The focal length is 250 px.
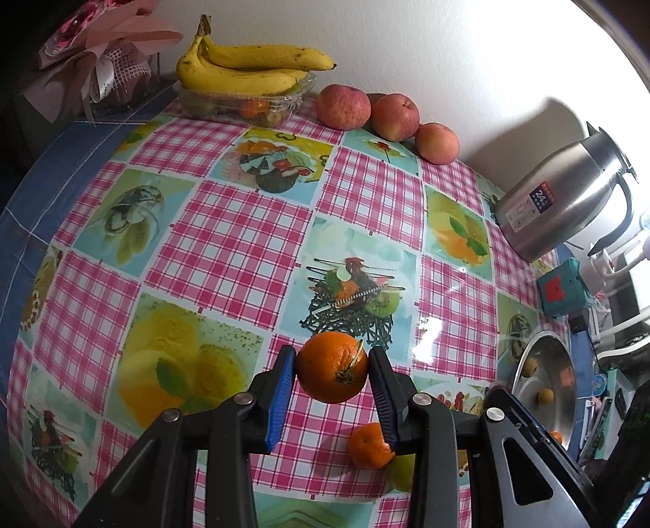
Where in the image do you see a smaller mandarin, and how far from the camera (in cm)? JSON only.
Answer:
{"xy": [368, 446], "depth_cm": 14.2}

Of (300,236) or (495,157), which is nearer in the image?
(300,236)

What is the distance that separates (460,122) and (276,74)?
0.29 m

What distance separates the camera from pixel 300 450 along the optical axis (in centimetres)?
15.6

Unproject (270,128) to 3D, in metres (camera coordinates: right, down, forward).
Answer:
(-0.075, -0.203, 0.269)

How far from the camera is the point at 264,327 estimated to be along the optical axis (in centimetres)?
18.5

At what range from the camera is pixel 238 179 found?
0.736ft

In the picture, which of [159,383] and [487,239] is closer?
[159,383]

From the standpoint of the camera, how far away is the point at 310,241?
221 mm

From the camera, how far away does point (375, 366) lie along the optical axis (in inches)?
3.79

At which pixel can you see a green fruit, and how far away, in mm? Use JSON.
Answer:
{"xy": [400, 471], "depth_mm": 138}

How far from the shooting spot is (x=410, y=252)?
0.811 ft

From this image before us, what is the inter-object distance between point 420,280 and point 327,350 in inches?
6.58

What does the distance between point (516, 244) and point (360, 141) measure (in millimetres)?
287

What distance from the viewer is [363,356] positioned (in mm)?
107

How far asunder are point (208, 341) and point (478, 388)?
0.847 feet

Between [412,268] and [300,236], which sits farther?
[412,268]

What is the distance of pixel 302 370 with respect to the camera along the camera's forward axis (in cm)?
10.3

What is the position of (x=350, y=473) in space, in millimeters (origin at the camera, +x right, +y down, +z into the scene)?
(17, 147, 156)
